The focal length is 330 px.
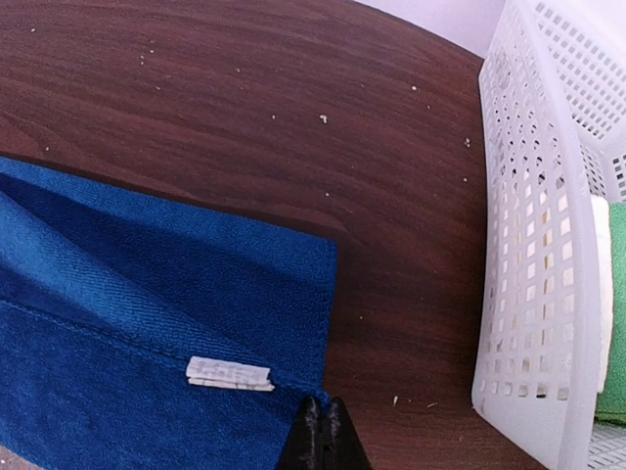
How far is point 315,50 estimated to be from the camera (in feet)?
0.739

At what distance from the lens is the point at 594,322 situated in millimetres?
75

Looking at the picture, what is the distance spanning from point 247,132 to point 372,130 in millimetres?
81

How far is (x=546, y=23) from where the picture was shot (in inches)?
7.80

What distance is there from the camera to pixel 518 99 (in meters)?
0.163

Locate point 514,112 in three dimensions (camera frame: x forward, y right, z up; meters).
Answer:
(0.168, 0.120, 0.073)

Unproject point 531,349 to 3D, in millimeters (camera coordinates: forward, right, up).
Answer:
(114, 90, -49)

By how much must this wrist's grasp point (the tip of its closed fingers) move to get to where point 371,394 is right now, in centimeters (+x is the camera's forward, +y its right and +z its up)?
(6.5, 2.6, -2.9)

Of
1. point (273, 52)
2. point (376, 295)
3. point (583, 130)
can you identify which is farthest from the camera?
point (583, 130)

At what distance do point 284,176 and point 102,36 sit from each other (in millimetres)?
195

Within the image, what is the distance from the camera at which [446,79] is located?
0.818 feet

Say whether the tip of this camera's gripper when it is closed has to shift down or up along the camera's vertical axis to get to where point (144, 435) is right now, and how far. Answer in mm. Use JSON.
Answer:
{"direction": "down", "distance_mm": 41}

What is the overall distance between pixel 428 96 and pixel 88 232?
249 millimetres

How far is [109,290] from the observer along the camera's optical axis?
127 mm

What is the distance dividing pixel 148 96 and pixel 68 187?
7.7 centimetres

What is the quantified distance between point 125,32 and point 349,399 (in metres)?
0.296

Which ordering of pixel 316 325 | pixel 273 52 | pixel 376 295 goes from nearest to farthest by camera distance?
pixel 316 325 → pixel 376 295 → pixel 273 52

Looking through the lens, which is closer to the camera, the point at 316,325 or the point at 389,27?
the point at 316,325

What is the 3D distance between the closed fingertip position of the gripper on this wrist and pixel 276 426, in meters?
0.061

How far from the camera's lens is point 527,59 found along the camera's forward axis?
14.9 centimetres

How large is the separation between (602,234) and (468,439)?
153 millimetres

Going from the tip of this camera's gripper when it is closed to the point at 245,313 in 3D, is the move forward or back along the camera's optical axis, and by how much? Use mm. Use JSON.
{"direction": "forward", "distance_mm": 56}

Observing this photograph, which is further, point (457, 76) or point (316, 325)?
point (457, 76)

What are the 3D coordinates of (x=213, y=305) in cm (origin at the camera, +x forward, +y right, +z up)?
(14.6, -4.8, -3.3)

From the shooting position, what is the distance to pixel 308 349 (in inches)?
5.86

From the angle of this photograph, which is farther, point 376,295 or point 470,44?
point 470,44

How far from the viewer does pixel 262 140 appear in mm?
190
